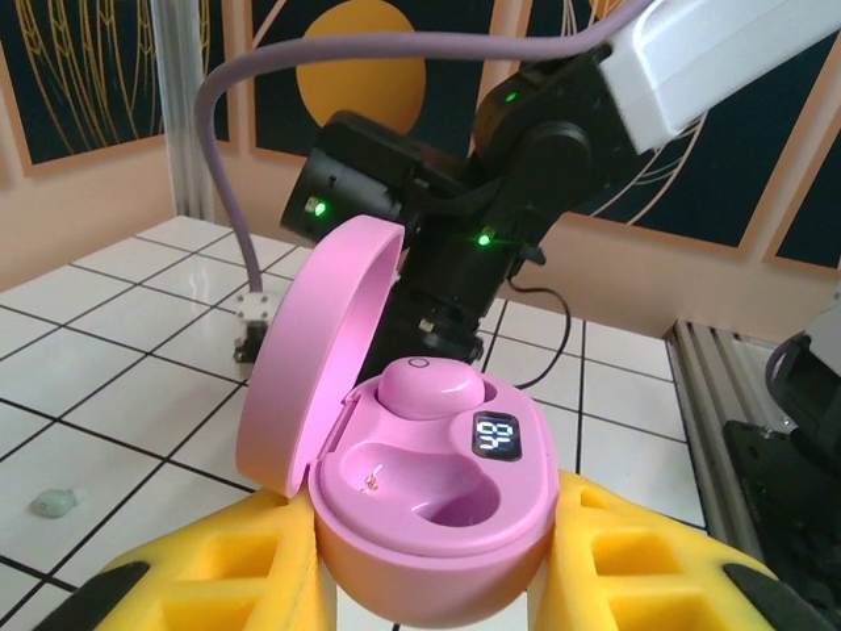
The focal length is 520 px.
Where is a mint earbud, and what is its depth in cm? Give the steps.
Location: (55, 501)
Opposite edges: (30, 503), (76, 503)
Apparent size = 76 - 30 = 46 px
Physical size: about 3.0 cm
Depth = focal length * physical size / apparent size = 520 * 3.0 / 46 = 33.9 cm
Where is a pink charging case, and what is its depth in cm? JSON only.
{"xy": [434, 506], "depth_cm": 8.0}
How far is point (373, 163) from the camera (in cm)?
25.0
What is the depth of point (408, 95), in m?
0.66
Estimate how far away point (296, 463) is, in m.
0.07
